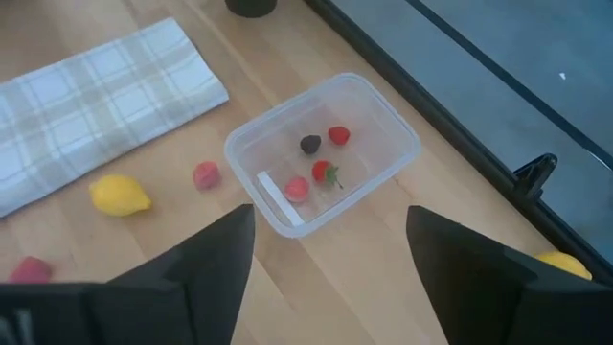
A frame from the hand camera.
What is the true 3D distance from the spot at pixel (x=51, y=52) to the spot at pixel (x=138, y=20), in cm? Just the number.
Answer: 12.3
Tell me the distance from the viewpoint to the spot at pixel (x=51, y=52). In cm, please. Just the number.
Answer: 42.1
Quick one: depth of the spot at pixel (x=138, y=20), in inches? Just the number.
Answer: 18.0
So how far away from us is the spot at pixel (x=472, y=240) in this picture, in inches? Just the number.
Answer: 3.1
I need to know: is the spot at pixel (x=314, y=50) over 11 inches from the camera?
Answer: yes
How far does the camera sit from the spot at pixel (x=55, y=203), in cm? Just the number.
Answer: 33.8
